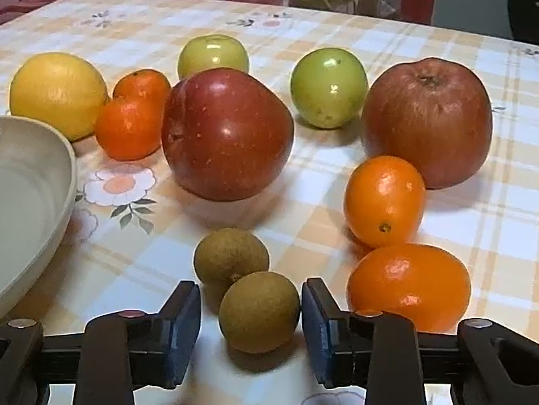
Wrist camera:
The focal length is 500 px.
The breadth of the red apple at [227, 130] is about 6 cm.
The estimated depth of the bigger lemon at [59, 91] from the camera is 27 cm.
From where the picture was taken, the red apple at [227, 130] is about 21 cm away.
